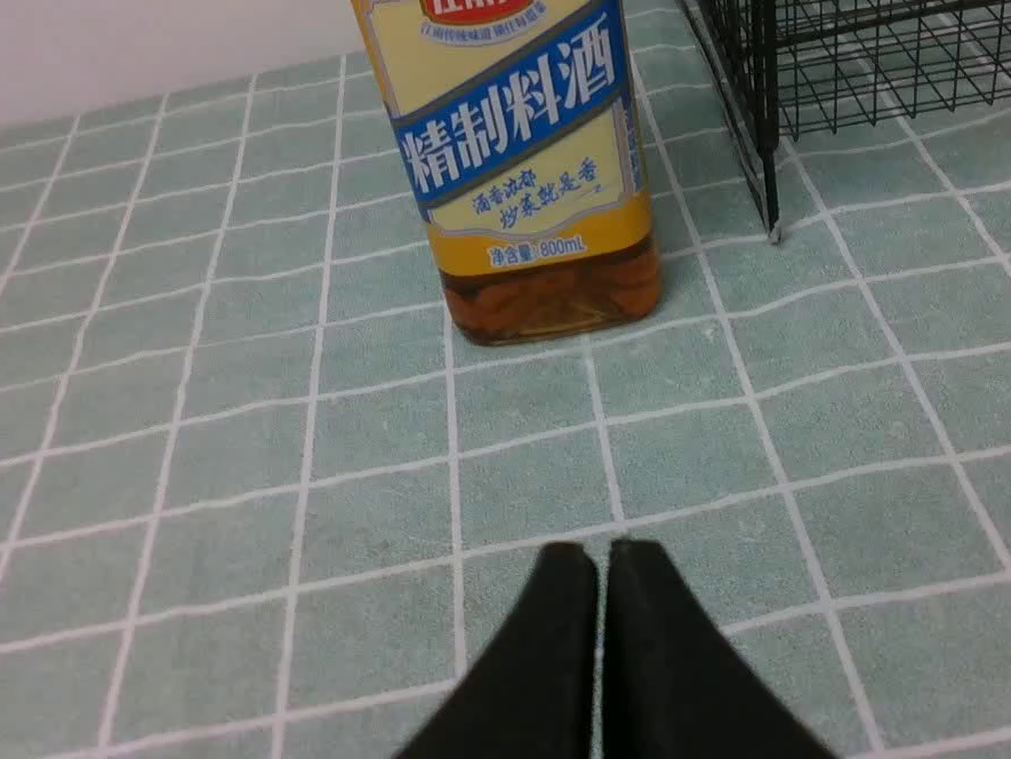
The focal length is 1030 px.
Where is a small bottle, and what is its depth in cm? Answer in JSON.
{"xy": [489, 12], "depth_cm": 28.3}
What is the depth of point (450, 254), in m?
0.334
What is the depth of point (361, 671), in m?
0.268
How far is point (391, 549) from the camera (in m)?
0.298
